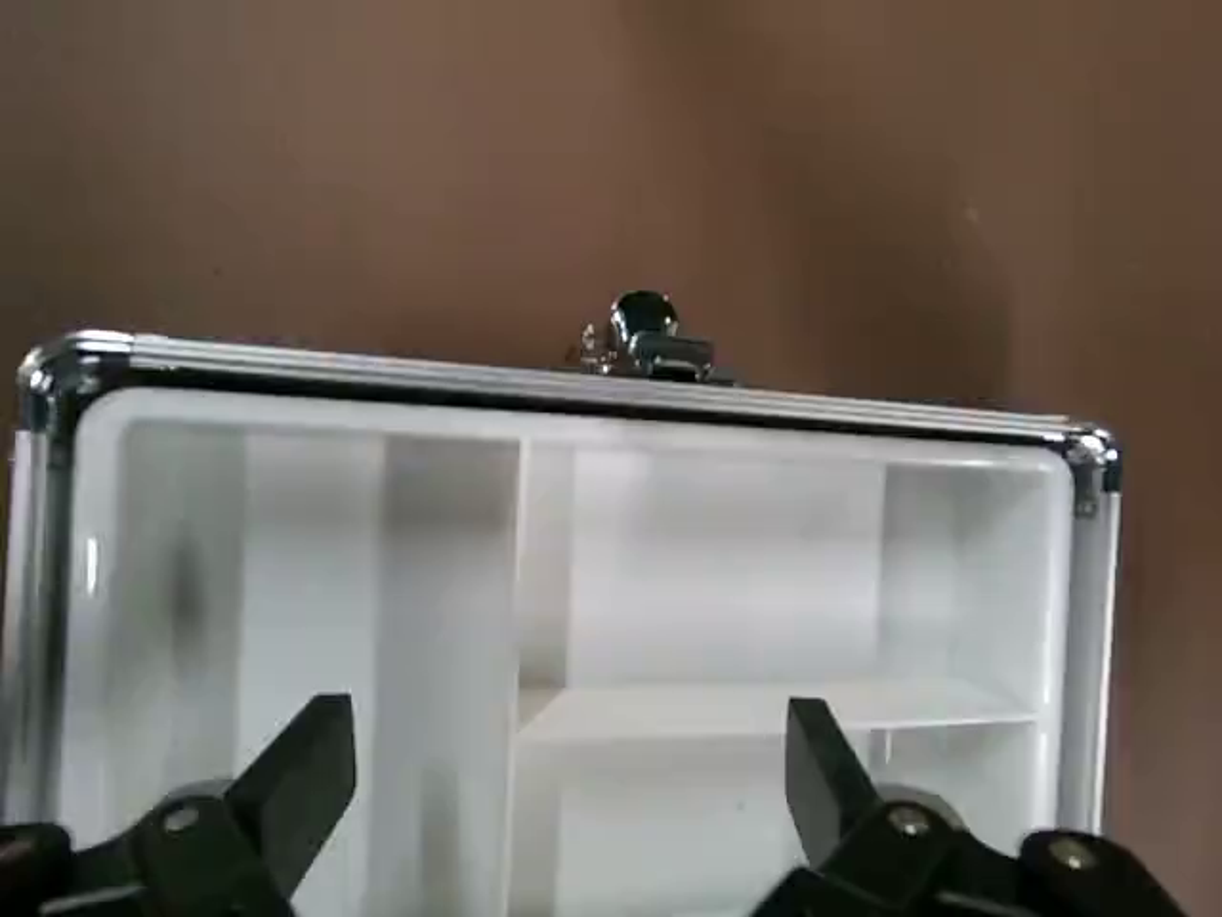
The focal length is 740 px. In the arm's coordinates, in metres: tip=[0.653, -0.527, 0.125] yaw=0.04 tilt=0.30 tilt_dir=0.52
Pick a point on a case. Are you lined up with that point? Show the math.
Case: pixel (569, 583)
Spot straight below the gripper: (543, 661)
Error right in the image: about 0.007 m
Error up in the image: about 0.021 m
Image right, in the arm's axes = (cos(yaw), sin(yaw)) = (cos(0.04), sin(0.04)) = (0.999, 0.040)
Image up, in the arm's axes = (-sin(yaw), cos(yaw)) = (-0.040, 0.999)
Move = error right * image right + error up * image up = 0.007 * (0.999, 0.040) + 0.021 * (-0.040, 0.999) = (0.006, 0.021) m
New position = tip + move = (0.653, -0.527) + (0.006, 0.021) = (0.659, -0.506) m
Distance to move = sqrt(0.006^2 + 0.021^2) = 0.022 m
Lined up (within 0.02 m)? 0.022 >= 0.02, so no
